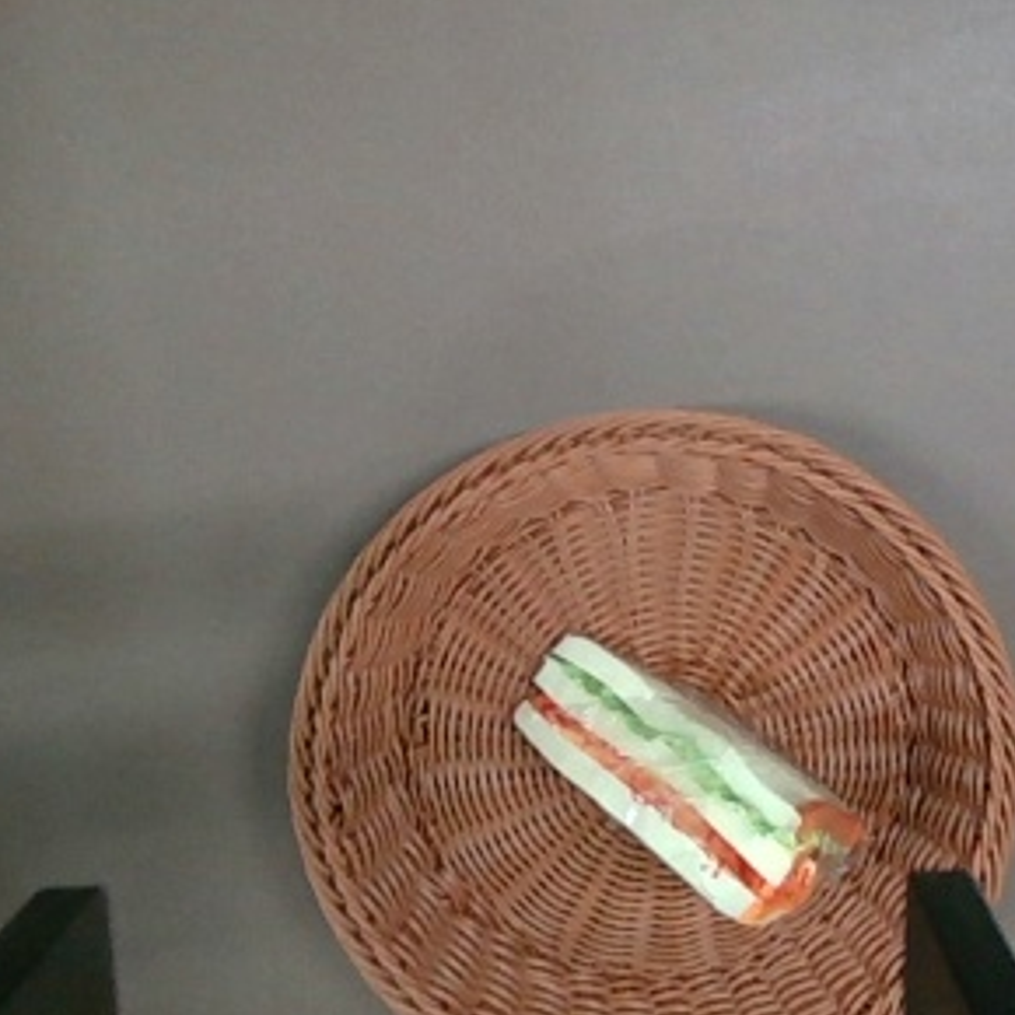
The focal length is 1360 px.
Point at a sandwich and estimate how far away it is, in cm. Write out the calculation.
Position in the image: (691, 782)
Edge pixels: (635, 836), (730, 719)
Size in pixels = √((730 − 635)² + (836 − 719)²) = 151 px
Physical size ≈ 5.5 cm
Distance = focal length × physical size ÷ size in pixels = 1360 × 5.5 ÷ 151 = 49.5 cm
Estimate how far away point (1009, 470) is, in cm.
58.8
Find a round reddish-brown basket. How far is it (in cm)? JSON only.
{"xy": [442, 635], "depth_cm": 57.7}
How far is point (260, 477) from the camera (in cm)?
57.7
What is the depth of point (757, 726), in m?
0.577
